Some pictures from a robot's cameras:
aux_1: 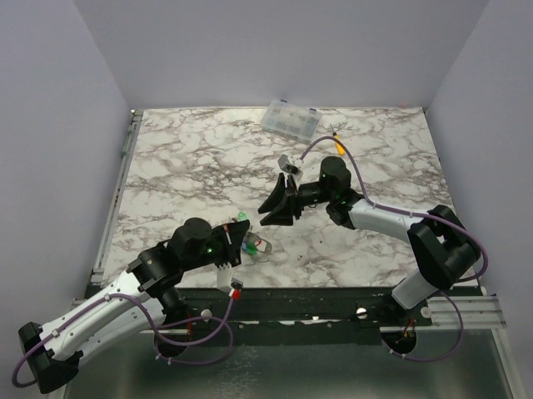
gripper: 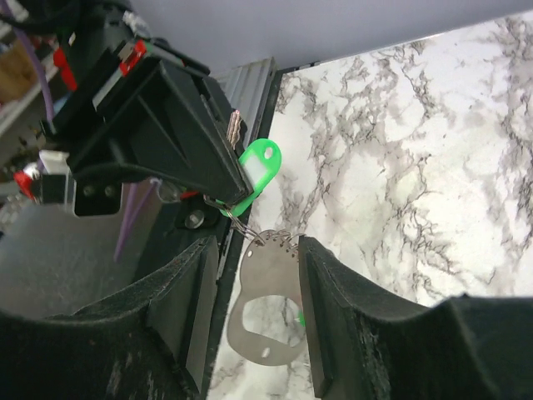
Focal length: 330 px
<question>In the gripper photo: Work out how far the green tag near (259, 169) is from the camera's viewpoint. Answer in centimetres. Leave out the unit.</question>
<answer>16.5</answer>
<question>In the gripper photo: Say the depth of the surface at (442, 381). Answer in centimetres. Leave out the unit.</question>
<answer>3.4</answer>
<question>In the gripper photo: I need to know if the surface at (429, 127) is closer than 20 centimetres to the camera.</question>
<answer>nope</answer>
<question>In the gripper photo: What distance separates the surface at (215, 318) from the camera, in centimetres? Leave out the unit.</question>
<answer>36.1</answer>
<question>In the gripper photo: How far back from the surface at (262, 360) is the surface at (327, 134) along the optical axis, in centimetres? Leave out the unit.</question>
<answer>15.1</answer>
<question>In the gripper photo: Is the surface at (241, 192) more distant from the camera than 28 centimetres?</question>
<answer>nope</answer>
